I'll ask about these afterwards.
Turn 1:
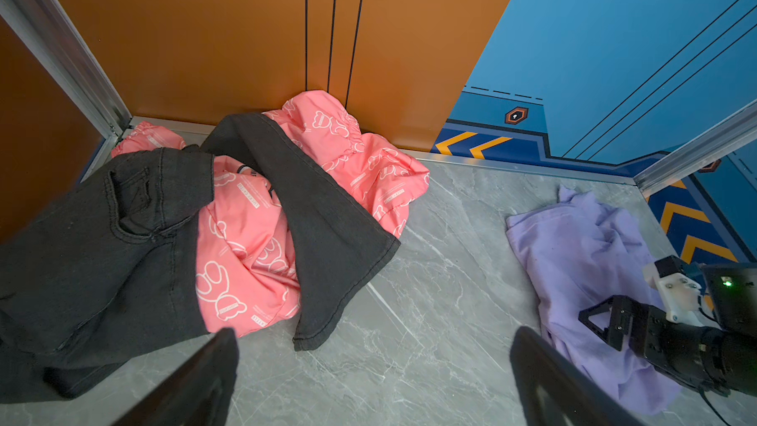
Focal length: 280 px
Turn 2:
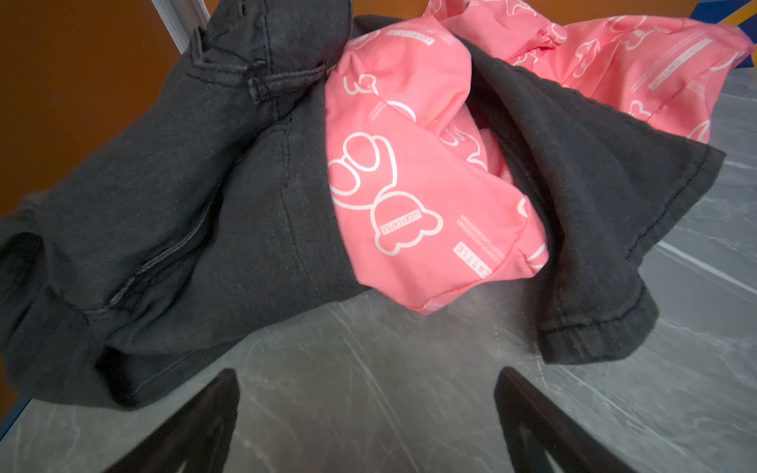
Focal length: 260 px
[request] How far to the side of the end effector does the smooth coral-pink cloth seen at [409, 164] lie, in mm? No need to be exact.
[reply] 20 to the right
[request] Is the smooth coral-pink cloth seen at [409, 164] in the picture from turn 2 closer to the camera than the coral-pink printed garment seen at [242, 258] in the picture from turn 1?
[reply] yes
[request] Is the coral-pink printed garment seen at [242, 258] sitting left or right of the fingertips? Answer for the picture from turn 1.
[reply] left
